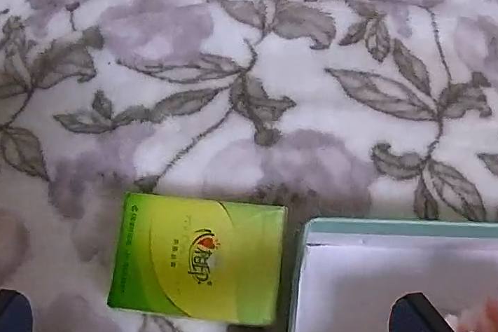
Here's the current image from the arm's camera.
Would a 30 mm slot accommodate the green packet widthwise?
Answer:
nope
